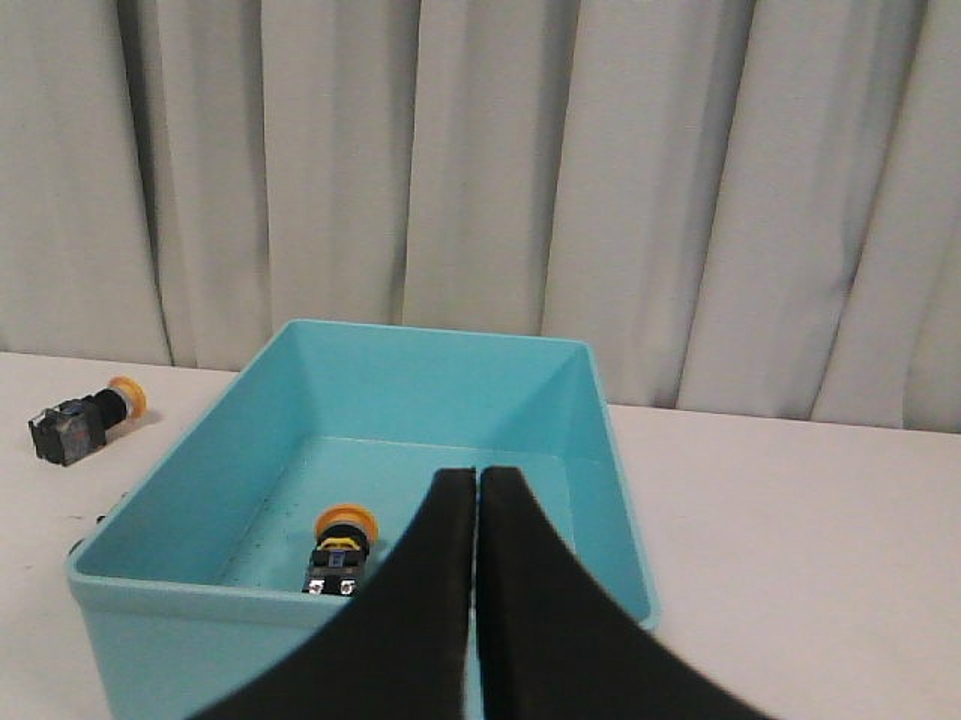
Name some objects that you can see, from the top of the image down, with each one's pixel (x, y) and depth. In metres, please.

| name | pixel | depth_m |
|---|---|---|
| gray curtain | [741, 206] | 0.602 |
| teal plastic bin | [188, 590] | 0.286 |

